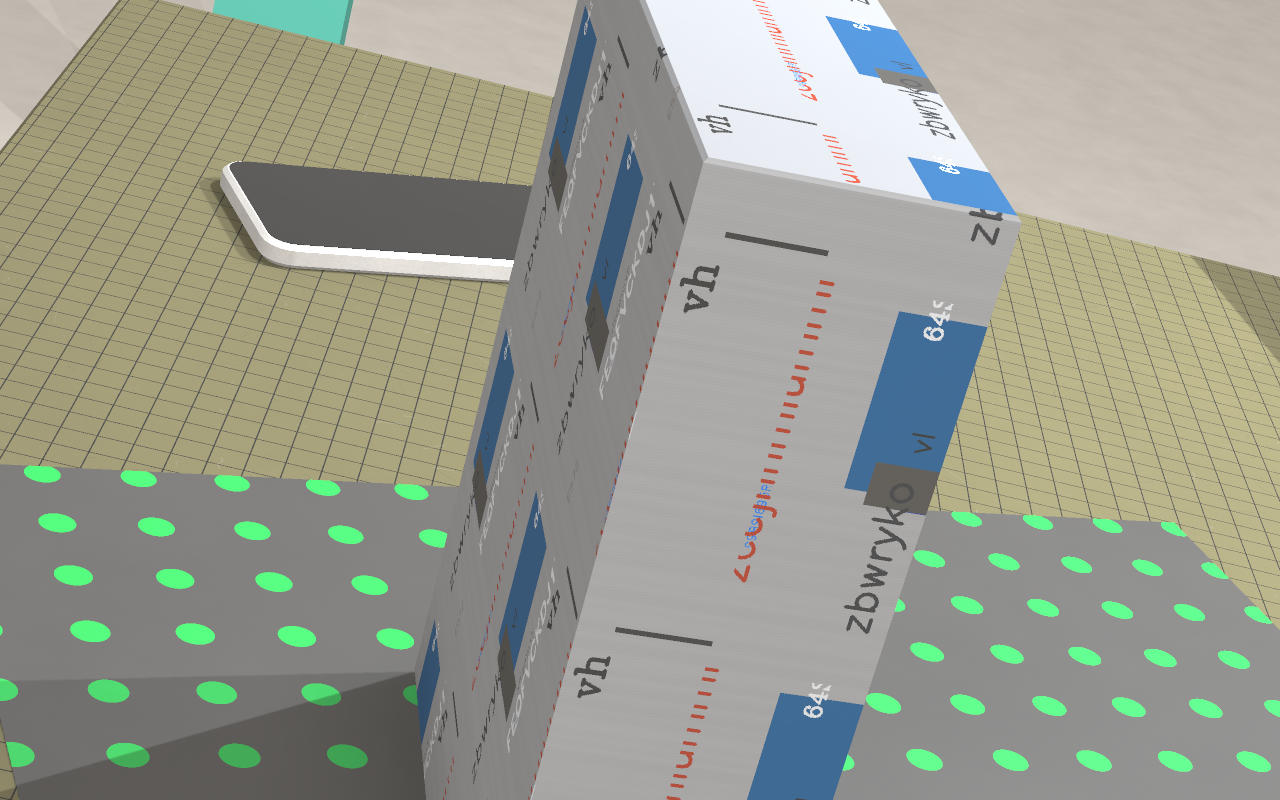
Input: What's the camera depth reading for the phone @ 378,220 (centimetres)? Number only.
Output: 88.6
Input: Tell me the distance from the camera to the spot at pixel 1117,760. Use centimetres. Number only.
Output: 69.6
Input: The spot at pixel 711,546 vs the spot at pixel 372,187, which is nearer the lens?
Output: spot at pixel 711,546
